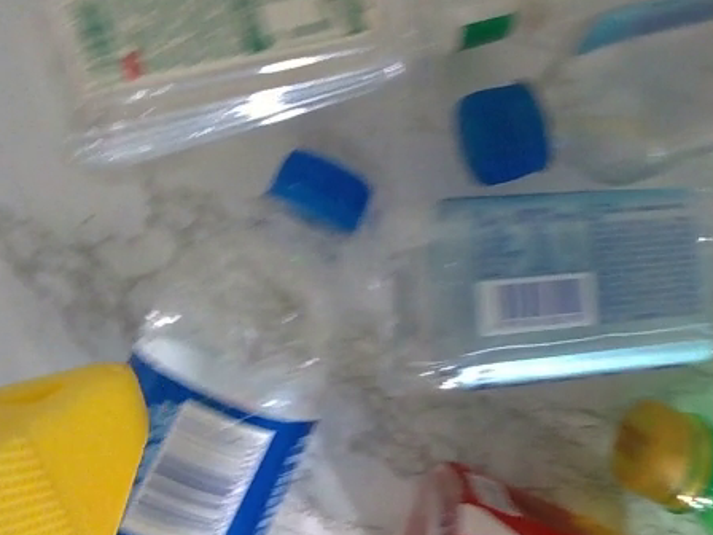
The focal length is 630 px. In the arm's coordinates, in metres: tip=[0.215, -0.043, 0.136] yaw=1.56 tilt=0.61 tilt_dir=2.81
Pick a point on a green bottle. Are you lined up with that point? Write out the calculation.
Green bottle: at (686, 464)
Spot straight below the gripper: (372, 309)
Offset right in the image ≈ 0.092 m
Offset up in the image ≈ -0.044 m
Image right, in the arm's axes = (cos(yaw), sin(yaw)) = (cos(1.56), sin(1.56)) = (0.011, 1.000)
Image up, in the arm's axes = (-sin(yaw), cos(yaw)) = (-1.000, 0.011)
Move = offset right * image right + offset up * image up = 0.092 * (0.011, 1.000) + (-0.044) * (-1.000, 0.011) = (0.045, 0.092) m
Goal = tip + move = (0.215, -0.043) + (0.045, 0.092) = (0.260, 0.049) m
Distance to move = sqrt(0.045^2 + 0.092^2) = 0.102 m
Lined up (within 0.02 m)? 0.102 >= 0.02, so no
